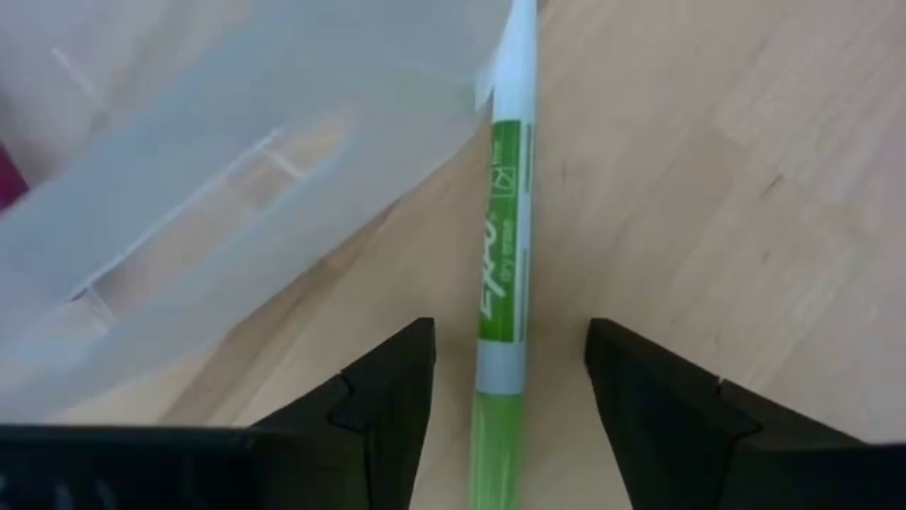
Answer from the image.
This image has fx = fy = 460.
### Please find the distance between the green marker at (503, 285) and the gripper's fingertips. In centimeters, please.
1.3 centimeters

